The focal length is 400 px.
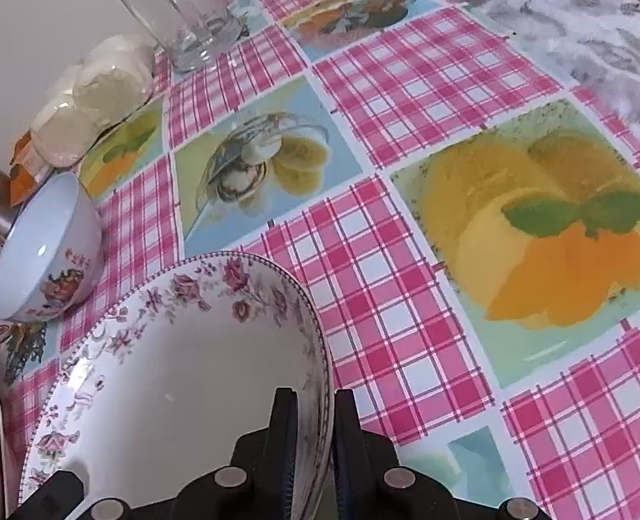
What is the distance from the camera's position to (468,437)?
0.419 feet

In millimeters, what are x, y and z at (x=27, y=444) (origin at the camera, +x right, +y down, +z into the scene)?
(-219, 133, 215)

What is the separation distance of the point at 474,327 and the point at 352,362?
0.168 feet

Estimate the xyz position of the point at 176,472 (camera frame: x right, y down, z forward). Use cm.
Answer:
(-6.3, 9.2, 15.0)

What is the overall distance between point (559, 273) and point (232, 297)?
13.9 cm

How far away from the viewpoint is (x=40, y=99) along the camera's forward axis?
1.530 ft

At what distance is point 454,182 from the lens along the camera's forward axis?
180 millimetres

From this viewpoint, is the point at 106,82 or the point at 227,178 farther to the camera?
the point at 106,82

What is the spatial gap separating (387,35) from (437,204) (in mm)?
161

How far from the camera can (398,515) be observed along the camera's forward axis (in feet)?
0.214

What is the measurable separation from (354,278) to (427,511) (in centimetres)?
12.2

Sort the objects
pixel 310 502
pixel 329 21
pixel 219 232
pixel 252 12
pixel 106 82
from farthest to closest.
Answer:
pixel 252 12 → pixel 106 82 → pixel 329 21 → pixel 219 232 → pixel 310 502

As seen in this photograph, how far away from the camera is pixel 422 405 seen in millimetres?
140

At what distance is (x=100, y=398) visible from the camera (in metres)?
0.184

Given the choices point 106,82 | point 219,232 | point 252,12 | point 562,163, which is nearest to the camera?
point 562,163

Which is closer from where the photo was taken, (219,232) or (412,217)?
(412,217)

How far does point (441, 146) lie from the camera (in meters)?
0.192

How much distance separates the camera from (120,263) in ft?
0.836

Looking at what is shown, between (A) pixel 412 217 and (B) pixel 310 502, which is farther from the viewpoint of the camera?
(A) pixel 412 217

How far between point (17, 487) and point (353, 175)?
0.966 feet

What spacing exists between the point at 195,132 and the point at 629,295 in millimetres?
294

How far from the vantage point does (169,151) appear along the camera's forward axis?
11.43 inches

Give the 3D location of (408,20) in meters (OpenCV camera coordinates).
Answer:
(0.067, -0.182, 0.259)
